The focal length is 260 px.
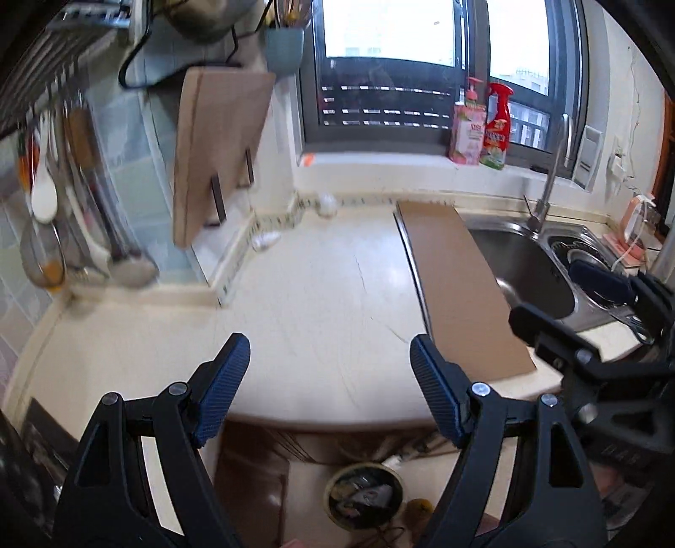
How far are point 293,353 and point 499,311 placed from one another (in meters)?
0.40

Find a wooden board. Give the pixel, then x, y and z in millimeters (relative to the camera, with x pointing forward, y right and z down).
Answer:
[219, 152], at (346, -173, -180)

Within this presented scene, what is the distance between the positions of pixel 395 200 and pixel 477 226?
10.58 inches

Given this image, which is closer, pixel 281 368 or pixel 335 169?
pixel 281 368

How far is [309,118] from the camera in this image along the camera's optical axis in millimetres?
805

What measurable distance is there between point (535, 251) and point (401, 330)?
1.962 ft

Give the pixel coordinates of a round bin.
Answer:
(364, 495)

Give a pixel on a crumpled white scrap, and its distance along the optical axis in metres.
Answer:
(265,240), 0.649 metres

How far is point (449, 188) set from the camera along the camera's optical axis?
747 mm

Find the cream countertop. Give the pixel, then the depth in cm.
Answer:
(329, 287), 51.6 cm

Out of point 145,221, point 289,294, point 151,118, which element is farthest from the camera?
point 289,294

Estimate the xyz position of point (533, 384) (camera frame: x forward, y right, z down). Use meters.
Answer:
(0.314, 0.348, 0.199)

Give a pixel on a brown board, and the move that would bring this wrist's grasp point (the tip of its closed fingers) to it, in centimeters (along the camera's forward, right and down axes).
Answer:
[459, 291], offset (34.8, 25.7, 1.0)

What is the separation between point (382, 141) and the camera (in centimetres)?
83.8

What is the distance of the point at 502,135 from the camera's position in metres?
0.65

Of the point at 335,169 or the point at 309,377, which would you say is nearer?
the point at 309,377

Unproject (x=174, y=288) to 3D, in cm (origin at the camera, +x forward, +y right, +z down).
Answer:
(47.7, -33.1, 4.1)

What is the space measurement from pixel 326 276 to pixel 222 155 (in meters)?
0.31

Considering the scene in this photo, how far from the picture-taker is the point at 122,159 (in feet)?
0.98

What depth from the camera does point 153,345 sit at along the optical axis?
0.42 metres

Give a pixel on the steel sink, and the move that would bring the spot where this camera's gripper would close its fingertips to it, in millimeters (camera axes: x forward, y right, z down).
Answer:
[527, 270], offset (562, 653, -30)

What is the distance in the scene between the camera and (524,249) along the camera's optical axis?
2.247 ft

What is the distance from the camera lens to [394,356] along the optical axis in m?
0.39
